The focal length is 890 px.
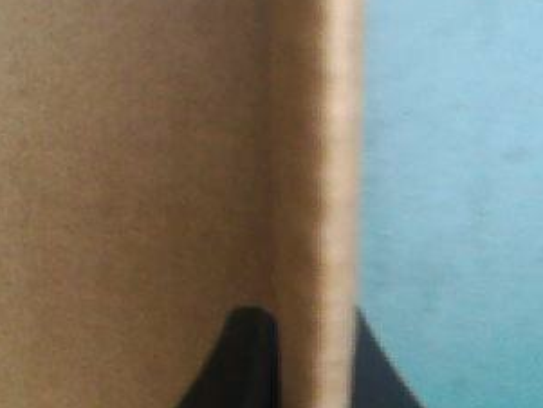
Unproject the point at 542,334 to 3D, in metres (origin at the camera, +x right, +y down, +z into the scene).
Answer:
(0.075, 0.036, 0.249)

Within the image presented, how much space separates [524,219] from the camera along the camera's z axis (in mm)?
244

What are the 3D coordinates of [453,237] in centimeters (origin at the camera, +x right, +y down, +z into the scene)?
(4.9, 0.9, 24.3)

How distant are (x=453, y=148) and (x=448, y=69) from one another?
0.84 inches

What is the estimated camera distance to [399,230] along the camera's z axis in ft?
0.79

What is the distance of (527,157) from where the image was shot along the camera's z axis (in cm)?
24.2

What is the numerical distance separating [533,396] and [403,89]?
3.65 inches

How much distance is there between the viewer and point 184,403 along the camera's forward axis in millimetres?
94

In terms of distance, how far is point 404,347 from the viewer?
24.5 cm

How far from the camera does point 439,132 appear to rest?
238mm

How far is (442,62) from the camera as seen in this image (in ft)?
0.77

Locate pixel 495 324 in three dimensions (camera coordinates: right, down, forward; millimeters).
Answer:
(61, 33, 247)

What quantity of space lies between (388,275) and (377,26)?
0.219ft

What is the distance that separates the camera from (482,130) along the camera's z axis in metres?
0.24

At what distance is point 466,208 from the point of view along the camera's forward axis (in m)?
0.24

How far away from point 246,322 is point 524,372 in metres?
0.16

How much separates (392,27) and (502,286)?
77 millimetres
